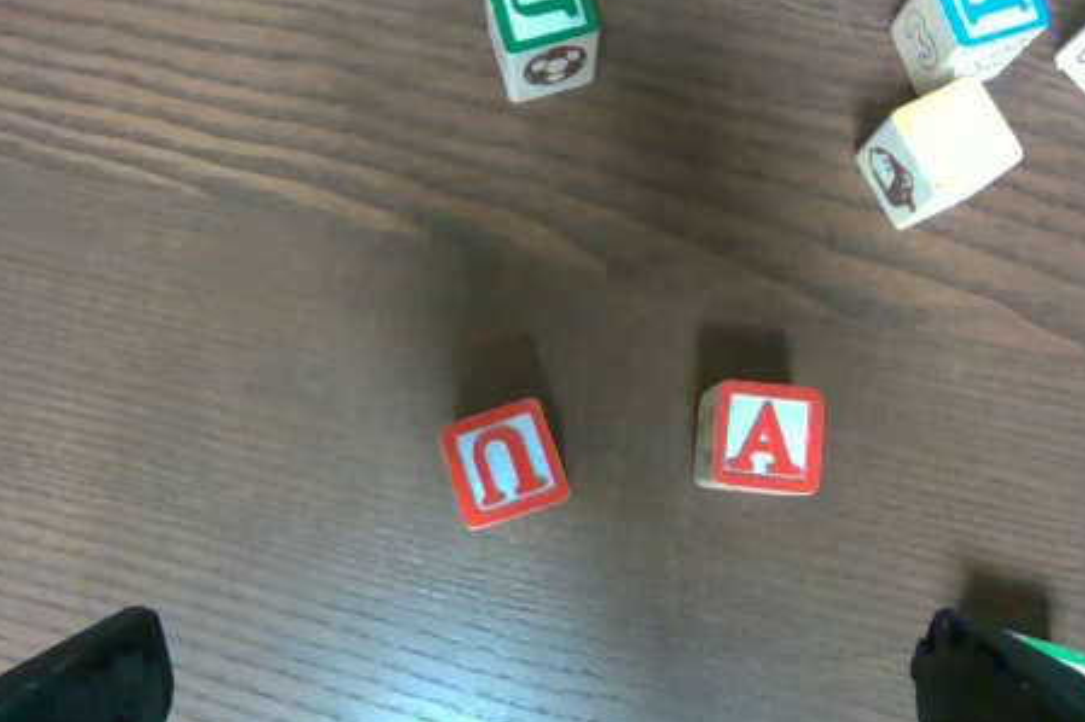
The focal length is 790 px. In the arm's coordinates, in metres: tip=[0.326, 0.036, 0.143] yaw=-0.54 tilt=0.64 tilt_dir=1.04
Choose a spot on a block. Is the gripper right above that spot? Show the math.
Block: at (759, 440)
Going straight down, the gripper lands at: (532, 573)
Error right in the image ~ 0.063 m
Error up in the image ~ 0.039 m
Image right, in the arm's axes = (cos(yaw), sin(yaw)) = (cos(-0.54), sin(-0.54)) = (0.858, -0.514)
Image up, in the arm's axes = (-sin(yaw), cos(yaw)) = (0.514, 0.858)
Move = error right * image right + error up * image up = 0.063 * (0.858, -0.514) + 0.039 * (0.514, 0.858) = (0.074, 0.001) m
New position = tip + move = (0.326, 0.036) + (0.074, 0.001) = (0.400, 0.037) m
Length of the move = sqrt(0.074**2 + 0.001**2) = 0.074 m
Lined up (within 0.02 m)? 0.074 >= 0.02, so no
